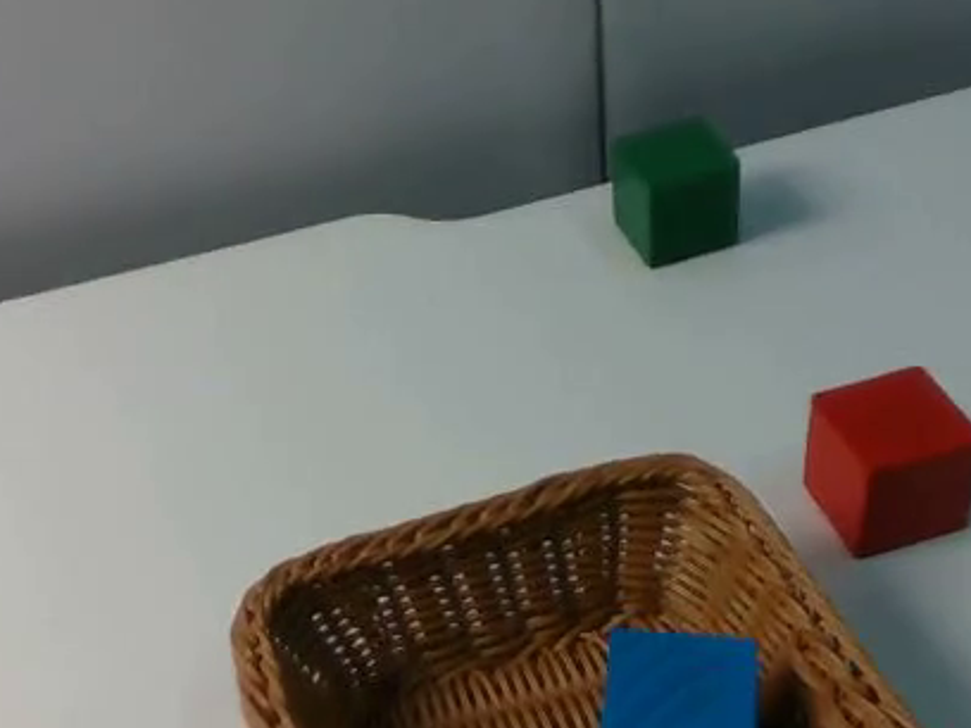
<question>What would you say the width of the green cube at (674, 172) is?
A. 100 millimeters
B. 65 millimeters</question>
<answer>B</answer>
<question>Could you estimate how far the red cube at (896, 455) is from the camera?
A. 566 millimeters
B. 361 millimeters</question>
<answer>A</answer>
